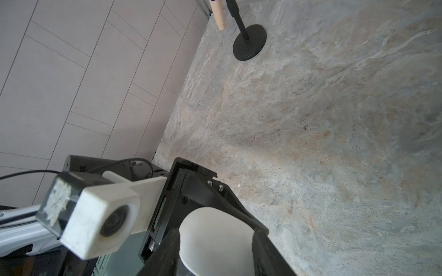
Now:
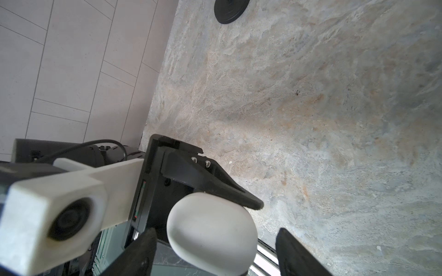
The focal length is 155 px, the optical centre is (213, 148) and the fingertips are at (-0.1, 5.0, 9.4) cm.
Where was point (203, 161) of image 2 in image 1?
[217, 185]
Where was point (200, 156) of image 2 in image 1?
[214, 180]
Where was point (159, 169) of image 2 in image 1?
[180, 188]
